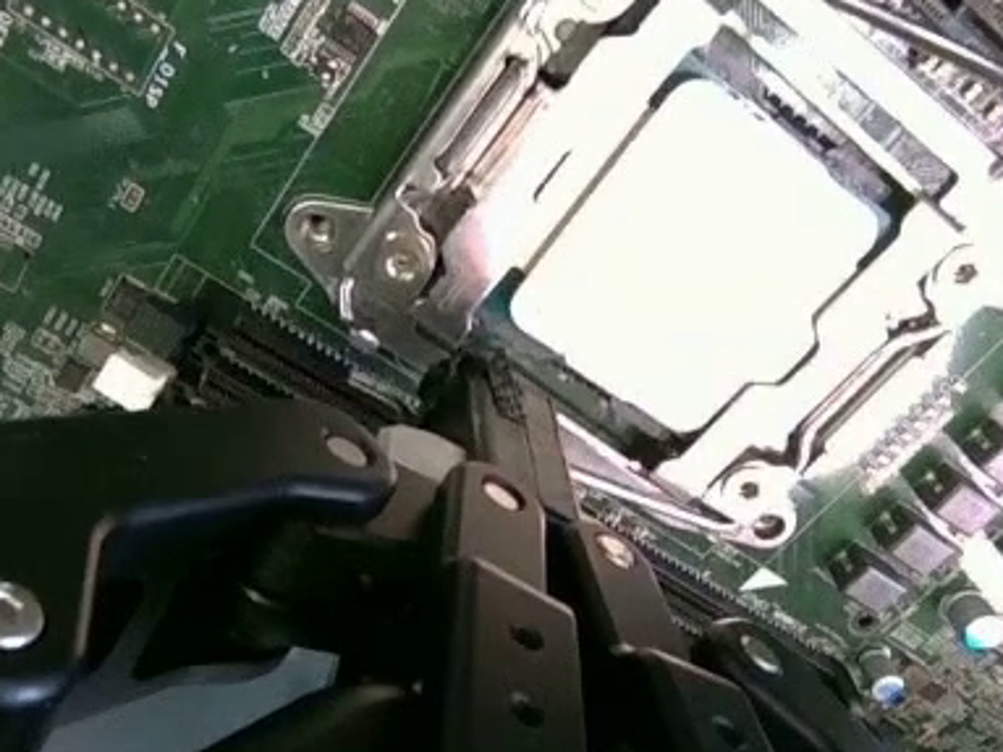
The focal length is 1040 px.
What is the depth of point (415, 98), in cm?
14.8
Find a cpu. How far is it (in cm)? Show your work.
Pixel: (711, 237)
Endpoints: (608, 389), (797, 144)
Size in pixels = sqrt((797 - 608)**2 + (389 - 144)**2) = 309 px
Physical size ~ 4.4 cm
Distance from the camera = focal length * physical size / size in pixels = 1040 * 4.4 / 309 = 14.8 cm
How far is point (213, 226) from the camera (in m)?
0.158
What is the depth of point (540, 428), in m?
0.149
